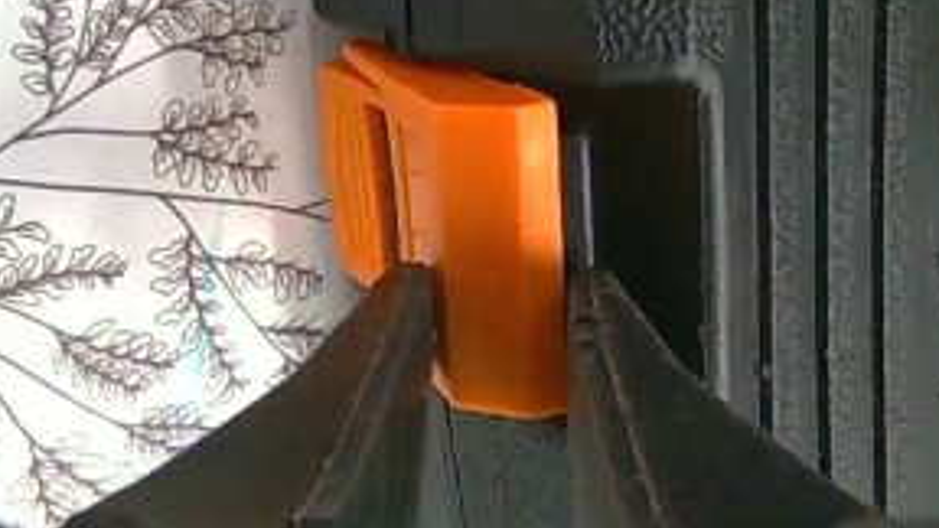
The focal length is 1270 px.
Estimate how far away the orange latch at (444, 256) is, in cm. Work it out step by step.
Actual size ≈ 3.7 cm
Edges: (439, 71), (448, 400)
Size in the image = √((448 - 439)² + (400 - 71)²) = 329 px
Depth = focal length × actual size / size in the image = 1270 × 3.7 / 329 = 14.3 cm
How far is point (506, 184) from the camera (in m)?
0.13
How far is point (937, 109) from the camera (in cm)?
16.6
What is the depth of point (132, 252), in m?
0.17
